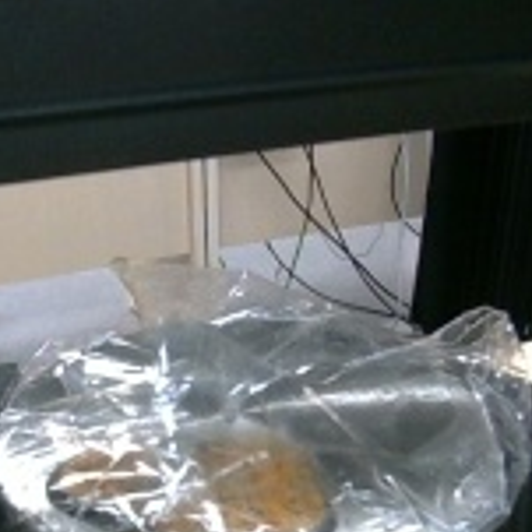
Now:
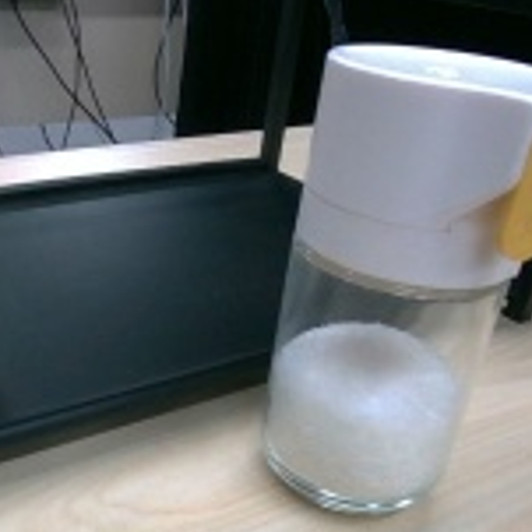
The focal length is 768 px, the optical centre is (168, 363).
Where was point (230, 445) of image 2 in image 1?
out of view
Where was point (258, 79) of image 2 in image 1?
[521, 186]
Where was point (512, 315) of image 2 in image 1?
out of view
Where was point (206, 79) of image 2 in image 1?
[458, 190]
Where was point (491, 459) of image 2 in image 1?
out of view
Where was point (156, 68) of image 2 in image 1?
[392, 174]
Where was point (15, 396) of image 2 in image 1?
out of view
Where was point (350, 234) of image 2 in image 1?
out of view
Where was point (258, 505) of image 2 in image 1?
out of view
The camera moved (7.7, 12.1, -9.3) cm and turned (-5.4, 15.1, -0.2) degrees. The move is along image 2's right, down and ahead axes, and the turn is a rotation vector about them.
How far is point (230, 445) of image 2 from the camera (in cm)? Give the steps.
In image 1: out of view, so can't triangulate
Depth ≈ 26.3 cm
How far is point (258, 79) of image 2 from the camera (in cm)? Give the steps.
In image 1: (521, 186)
Lens distortion: small
With the camera's turn undone = (521, 186) rotated by (5.4, -15.1, 0.2) degrees = (304, 126)
Parallax in y = 126 - 79 = 47 px
Pixels from centre = 126 - 363 = -237 px
Depth = (focal length * move down - pixels from centre * move ahead) / parallax = (768 * 12.1 - (-237) * (-9.3)) / 47 = (9292.8 - 2204.1) / 47 = 7088.7 / 47 = 150.8 cm
